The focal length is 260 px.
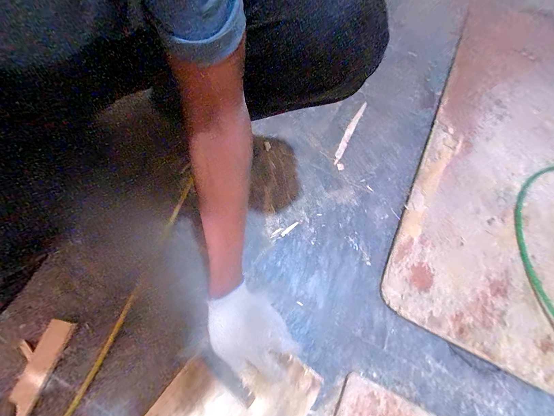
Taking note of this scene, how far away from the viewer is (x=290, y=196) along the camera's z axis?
60.4cm

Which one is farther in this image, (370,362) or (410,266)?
(410,266)

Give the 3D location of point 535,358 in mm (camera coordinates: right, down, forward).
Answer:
(472, 274, 477)

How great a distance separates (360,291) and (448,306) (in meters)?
0.17

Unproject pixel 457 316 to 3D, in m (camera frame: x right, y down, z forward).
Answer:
(0.345, 0.208, 0.501)

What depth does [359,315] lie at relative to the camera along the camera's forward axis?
0.50 meters

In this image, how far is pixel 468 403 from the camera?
46.0 centimetres

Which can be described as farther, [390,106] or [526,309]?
[390,106]

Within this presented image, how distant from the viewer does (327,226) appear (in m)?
0.58

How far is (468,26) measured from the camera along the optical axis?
39.96 inches

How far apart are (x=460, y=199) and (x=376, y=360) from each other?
0.41 m

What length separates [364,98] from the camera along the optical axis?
0.77 metres

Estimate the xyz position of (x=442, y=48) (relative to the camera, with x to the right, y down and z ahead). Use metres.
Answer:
(0.508, -0.489, 0.804)

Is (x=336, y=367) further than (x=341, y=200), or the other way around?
(x=341, y=200)

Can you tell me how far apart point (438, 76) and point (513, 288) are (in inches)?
24.20

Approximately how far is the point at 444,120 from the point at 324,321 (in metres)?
0.62

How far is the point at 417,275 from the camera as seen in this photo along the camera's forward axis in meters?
0.52

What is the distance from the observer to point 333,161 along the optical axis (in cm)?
65.0

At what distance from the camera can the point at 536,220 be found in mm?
615

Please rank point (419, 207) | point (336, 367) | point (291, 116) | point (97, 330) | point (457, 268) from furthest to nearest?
point (291, 116) > point (419, 207) > point (457, 268) > point (336, 367) > point (97, 330)

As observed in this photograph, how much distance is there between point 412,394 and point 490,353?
0.557 feet

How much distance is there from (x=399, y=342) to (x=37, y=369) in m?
0.62

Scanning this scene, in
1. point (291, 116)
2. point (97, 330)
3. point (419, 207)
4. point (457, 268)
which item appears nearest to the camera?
point (97, 330)
